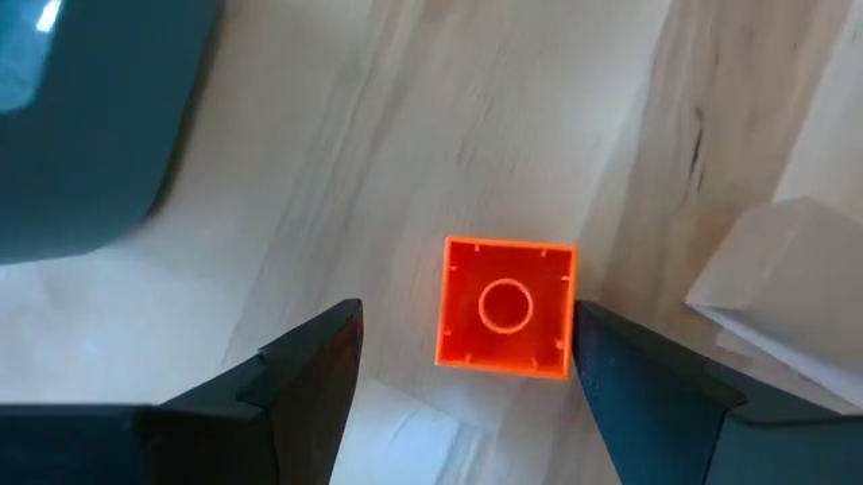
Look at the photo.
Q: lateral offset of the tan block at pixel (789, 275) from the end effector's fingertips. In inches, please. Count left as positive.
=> -2.6
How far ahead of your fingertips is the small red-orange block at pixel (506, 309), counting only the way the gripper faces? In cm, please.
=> 0.8
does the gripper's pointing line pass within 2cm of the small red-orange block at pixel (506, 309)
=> Yep
